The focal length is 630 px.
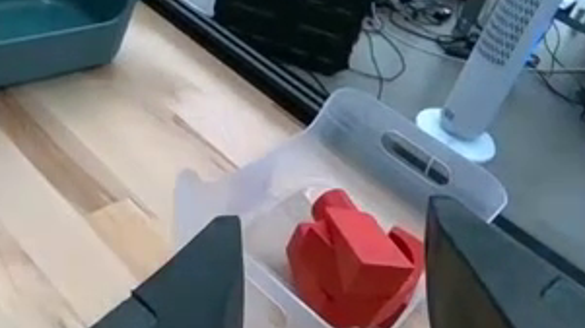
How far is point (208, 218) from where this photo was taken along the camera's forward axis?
349 millimetres

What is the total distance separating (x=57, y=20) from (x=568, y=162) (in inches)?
90.77

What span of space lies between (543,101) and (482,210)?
102.07 inches

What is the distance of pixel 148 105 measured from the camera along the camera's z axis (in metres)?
0.52

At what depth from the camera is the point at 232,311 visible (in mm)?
78

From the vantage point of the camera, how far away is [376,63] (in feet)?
8.65

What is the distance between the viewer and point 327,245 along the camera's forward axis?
36.6 centimetres

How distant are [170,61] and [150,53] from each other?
20mm

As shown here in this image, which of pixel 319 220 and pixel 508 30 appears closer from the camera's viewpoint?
pixel 319 220

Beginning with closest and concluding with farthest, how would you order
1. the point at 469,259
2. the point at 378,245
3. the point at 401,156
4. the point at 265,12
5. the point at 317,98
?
the point at 469,259
the point at 378,245
the point at 401,156
the point at 317,98
the point at 265,12

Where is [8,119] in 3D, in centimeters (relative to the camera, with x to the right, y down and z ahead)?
(-21.2, -3.3, 45.4)

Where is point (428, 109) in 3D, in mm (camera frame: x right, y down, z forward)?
(514, -211, 2458)

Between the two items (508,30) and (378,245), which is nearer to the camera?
(378,245)

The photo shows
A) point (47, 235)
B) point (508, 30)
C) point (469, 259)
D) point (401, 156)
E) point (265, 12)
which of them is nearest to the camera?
point (469, 259)

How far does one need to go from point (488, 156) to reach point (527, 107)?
0.59 meters

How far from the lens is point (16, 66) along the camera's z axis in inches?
18.18

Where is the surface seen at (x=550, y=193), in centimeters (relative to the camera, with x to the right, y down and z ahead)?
(90.3, 10.0, 229.9)

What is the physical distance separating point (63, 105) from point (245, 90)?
6.61 inches

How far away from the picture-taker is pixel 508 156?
2399 millimetres

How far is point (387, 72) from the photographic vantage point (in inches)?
102.17

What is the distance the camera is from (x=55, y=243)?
15.05 inches

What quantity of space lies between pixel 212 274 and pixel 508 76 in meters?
2.16

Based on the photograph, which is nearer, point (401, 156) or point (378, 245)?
point (378, 245)
